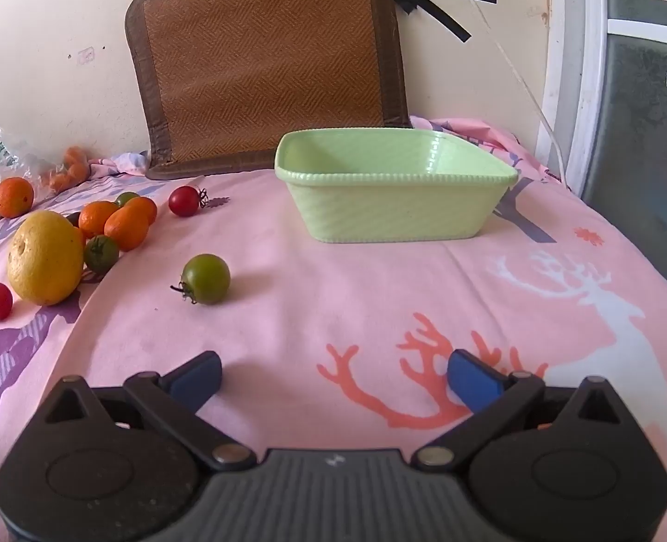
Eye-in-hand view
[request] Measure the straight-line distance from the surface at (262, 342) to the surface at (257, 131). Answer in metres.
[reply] 0.379 m
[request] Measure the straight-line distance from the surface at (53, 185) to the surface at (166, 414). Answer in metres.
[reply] 0.550 m
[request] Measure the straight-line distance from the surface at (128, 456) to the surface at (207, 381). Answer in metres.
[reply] 0.068 m
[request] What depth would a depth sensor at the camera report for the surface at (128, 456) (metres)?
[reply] 0.049 m
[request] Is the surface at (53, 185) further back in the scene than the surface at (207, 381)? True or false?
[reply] true
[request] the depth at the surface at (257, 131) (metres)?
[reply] 0.454 m
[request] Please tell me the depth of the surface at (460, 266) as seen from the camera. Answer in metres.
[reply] 0.212 m
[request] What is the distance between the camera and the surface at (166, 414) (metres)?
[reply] 0.067 m
